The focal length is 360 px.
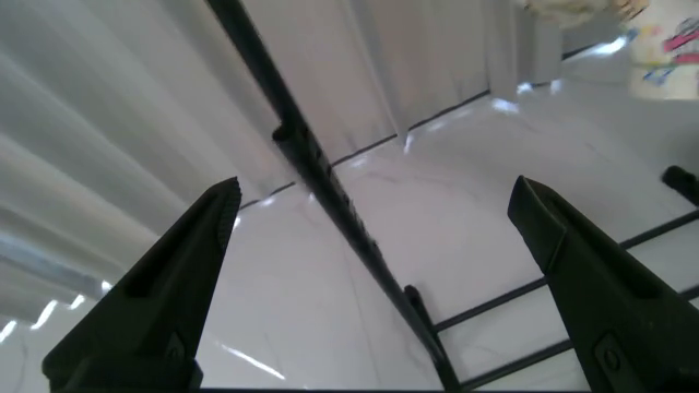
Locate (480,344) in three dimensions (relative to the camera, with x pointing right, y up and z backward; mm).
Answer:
(306, -330, -810)

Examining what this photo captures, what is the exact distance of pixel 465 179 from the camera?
1.07 meters

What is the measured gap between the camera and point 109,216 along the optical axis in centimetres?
109.0

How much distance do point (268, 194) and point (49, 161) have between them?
600 mm

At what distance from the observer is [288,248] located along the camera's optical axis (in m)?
1.15

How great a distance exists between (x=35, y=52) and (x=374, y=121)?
0.83m

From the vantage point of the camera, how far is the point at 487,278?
900mm

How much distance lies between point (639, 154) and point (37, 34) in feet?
4.68

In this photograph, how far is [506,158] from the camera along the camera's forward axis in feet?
3.48

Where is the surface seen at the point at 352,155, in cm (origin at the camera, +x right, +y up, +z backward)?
(2.1, 15.1, -121.4)

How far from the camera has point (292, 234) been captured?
1.18 metres

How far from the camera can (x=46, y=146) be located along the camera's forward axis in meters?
0.87

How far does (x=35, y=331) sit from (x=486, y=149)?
1.69 meters

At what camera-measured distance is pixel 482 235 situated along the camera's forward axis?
96.8 cm

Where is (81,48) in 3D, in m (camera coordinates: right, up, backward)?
(-0.565, 0.325, -0.754)

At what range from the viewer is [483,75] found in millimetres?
1117

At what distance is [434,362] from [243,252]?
0.70m

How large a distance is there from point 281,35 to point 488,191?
0.70 metres

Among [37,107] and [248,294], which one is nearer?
[37,107]

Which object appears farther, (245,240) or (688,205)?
(245,240)
